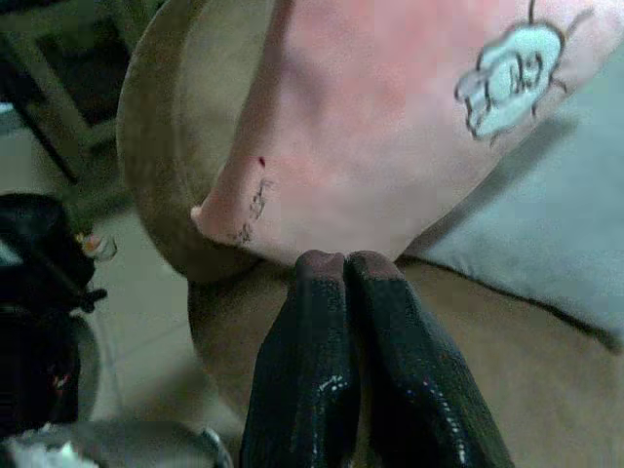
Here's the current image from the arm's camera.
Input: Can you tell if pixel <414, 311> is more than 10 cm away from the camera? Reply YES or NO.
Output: NO
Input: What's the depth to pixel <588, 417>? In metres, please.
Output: 0.424 m
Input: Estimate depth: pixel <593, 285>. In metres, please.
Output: 0.419 m
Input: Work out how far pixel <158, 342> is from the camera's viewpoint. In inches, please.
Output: 38.0 in
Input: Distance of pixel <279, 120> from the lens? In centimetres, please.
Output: 33.8 cm
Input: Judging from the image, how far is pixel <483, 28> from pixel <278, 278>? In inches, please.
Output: 15.9 in
